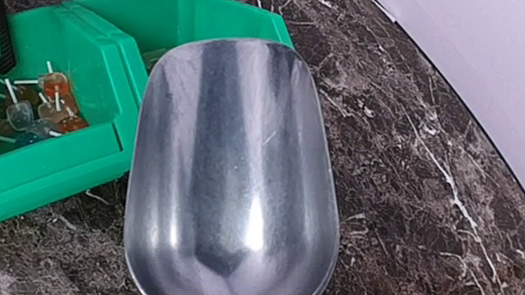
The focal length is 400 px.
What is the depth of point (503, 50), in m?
0.45
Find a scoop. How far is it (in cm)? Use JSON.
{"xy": [233, 226], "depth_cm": 10.4}
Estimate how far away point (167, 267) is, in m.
0.10
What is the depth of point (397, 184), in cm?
43.0
